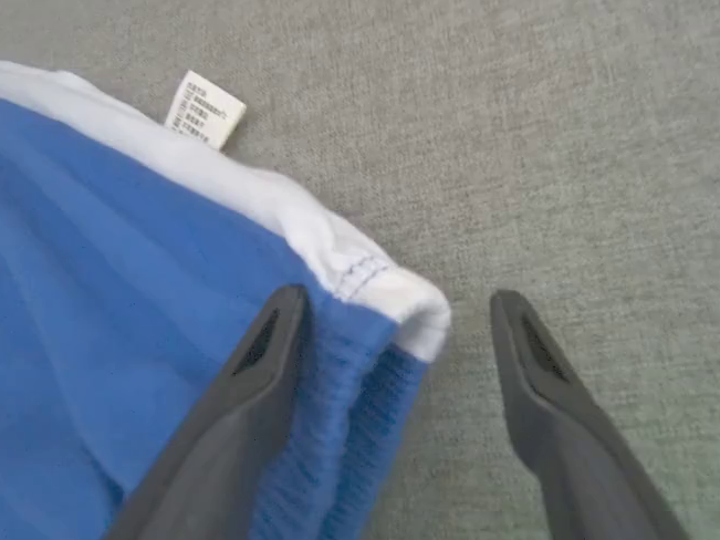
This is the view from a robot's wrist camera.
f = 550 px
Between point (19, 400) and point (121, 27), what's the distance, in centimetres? approximately 14.2 cm
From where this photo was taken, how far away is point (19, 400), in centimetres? approximately 17.2 cm
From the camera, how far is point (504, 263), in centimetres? approximately 12.1 cm
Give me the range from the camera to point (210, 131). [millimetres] approximately 166 mm
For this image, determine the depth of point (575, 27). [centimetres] approximately 12.7 cm
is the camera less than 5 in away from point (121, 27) no
